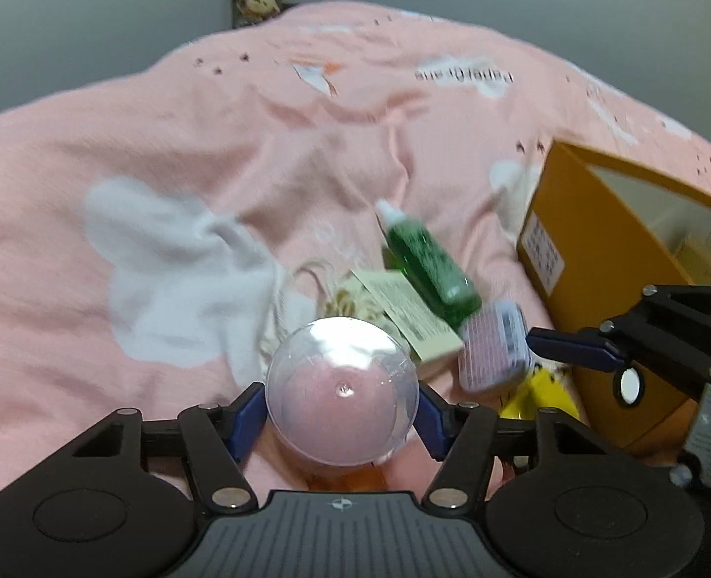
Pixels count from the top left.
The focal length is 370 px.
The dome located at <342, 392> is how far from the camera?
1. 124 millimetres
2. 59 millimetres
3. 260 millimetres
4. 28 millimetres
1. 124 millimetres

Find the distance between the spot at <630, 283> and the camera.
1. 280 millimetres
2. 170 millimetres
2. 170 millimetres

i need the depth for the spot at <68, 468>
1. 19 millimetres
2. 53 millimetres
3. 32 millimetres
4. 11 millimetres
2. 53 millimetres

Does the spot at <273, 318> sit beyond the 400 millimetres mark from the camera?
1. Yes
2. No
2. No

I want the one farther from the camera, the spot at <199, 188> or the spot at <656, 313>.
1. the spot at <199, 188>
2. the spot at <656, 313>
1. the spot at <199, 188>

